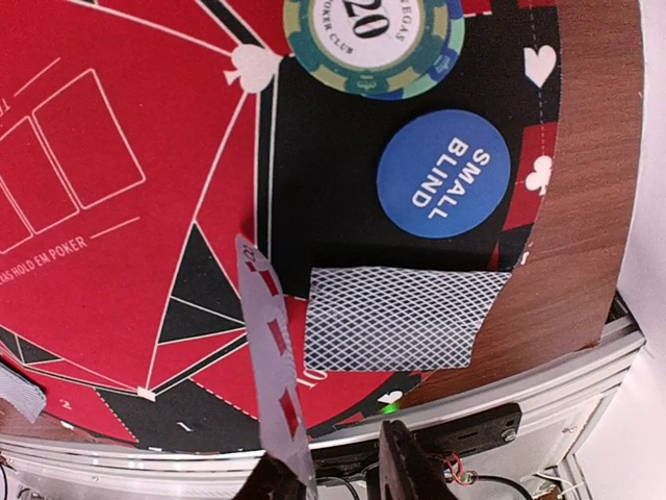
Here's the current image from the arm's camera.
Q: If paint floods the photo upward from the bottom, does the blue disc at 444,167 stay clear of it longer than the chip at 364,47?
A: no
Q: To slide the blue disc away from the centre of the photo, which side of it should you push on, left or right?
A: left
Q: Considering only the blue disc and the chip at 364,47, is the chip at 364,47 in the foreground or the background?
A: the foreground
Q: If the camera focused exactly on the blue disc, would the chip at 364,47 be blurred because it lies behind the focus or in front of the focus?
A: in front of the focus
